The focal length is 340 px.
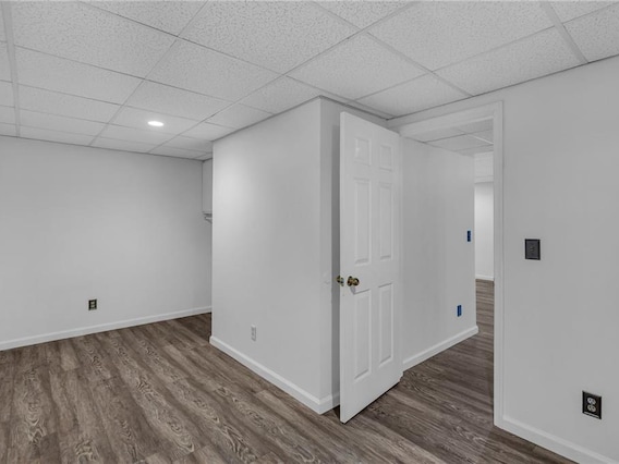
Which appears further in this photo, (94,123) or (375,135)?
(94,123)

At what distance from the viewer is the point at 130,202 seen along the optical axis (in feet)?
15.2

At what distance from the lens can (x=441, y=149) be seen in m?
3.67

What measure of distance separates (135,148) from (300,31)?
3530 millimetres

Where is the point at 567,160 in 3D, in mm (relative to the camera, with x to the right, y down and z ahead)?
(1539, -426, 2056)

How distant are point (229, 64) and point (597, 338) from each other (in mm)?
2628

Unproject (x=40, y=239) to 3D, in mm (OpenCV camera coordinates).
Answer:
(-3147, 84, 4048)

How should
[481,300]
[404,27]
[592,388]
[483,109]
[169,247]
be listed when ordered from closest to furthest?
1. [404,27]
2. [592,388]
3. [483,109]
4. [169,247]
5. [481,300]

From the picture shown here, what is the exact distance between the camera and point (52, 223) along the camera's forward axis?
412 cm

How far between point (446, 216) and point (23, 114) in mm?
4146

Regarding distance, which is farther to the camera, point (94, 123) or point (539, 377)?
point (94, 123)

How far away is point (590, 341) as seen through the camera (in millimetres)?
1973

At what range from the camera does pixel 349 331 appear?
243 centimetres

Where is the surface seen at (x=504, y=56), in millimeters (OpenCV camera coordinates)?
(1069, -967, 1894)

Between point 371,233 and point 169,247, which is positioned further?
point 169,247

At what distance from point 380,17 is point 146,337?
13.7 ft

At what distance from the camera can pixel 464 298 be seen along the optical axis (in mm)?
4065

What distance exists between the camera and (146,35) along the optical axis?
5.59 ft

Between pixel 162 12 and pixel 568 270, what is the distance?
8.35 ft

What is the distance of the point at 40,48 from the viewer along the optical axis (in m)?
1.84

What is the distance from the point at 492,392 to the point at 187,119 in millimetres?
3520

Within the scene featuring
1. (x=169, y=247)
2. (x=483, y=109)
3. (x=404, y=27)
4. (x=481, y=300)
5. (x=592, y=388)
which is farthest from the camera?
(x=481, y=300)

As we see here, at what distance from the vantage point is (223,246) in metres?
3.83
